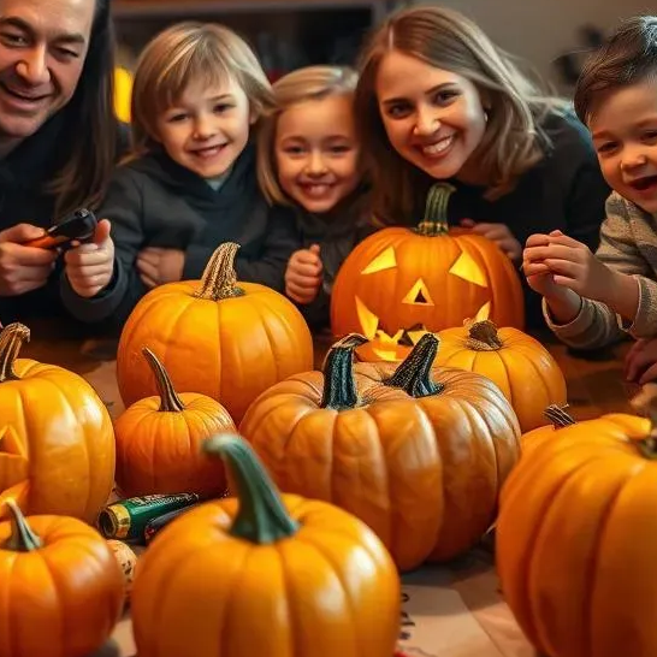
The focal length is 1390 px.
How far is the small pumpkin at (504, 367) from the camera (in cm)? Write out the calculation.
Endpoints: (438, 334), (549, 422)
True span ≈ 16.9 cm
Span in pixels = √((549 − 438)² + (422 − 334)²) = 142 px
Depth = focal length × true span ÷ span in pixels = 1390 × 16.9 ÷ 142 = 165.4 cm
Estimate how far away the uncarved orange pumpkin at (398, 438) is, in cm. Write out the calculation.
Endpoints: (266, 389), (484, 536)
True span ≈ 25.7 cm
Span in pixels = √((484 − 266)² + (536 − 389)²) = 263 px
Depth = focal length × true span ÷ span in pixels = 1390 × 25.7 ÷ 263 = 135.8 cm
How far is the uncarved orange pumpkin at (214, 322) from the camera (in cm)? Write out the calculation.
Endpoints: (123, 405), (279, 292)
True span ≈ 24.8 cm
Span in pixels = √((279 − 123)² + (405 − 292)²) = 193 px
Depth = focal length × true span ÷ span in pixels = 1390 × 24.8 ÷ 193 = 178.6 cm
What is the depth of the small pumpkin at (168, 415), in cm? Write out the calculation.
Endpoints: (148, 349), (148, 496)
True span ≈ 15.9 cm
Span in pixels = 496 − 349 = 147 px
Depth = focal length × true span ÷ span in pixels = 1390 × 15.9 ÷ 147 = 150.3 cm
